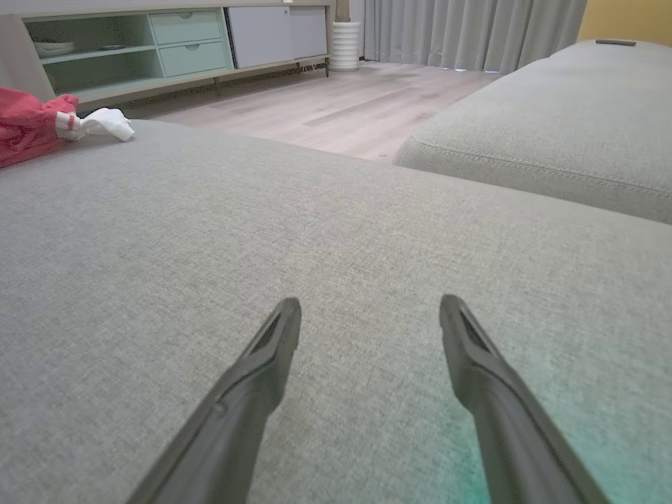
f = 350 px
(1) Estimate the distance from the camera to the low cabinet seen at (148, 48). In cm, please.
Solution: 188.8 centimetres
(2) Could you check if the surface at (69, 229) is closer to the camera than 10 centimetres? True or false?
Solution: false
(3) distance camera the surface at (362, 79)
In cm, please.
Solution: 290.6 centimetres
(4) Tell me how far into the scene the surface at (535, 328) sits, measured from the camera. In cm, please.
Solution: 11.9 centimetres
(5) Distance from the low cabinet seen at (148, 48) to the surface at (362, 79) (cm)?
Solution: 160.1 centimetres
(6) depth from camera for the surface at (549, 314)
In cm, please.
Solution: 12.5 centimetres
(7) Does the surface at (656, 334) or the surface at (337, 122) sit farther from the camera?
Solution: the surface at (337, 122)
